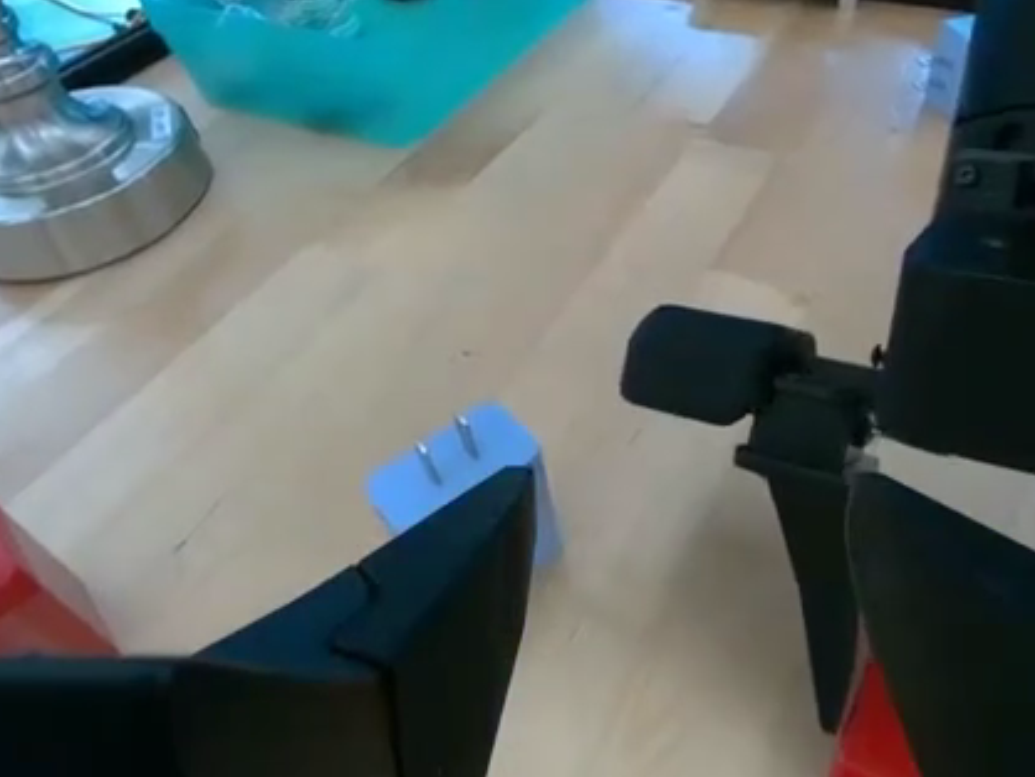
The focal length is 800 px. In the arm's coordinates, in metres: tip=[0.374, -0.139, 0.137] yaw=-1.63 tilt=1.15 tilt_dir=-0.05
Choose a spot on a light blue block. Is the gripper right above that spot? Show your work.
Light blue block: at (484, 444)
Where the gripper would land: below the image
Gap right in the image ≈ -0.049 m
Gap up in the image ≈ 0.084 m
Image right, in the arm's axes = (cos(yaw), sin(yaw)) = (cos(-1.63), sin(-1.63)) = (-0.059, -0.998)
Image up, in the arm's axes = (-sin(yaw), cos(yaw)) = (0.998, -0.059)
Move = gap right × image right + gap up × image up = -0.049 × (-0.059, -0.998) + 0.084 × (0.998, -0.059) = (0.087, 0.044) m
Target = tip + move = (0.374, -0.139) + (0.087, 0.044) = (0.461, -0.095) m
Distance to move = √(0.087² + 0.044²) = 0.097 m
Lined up (within 0.02 m)? 0.097 ≥ 0.02, so no
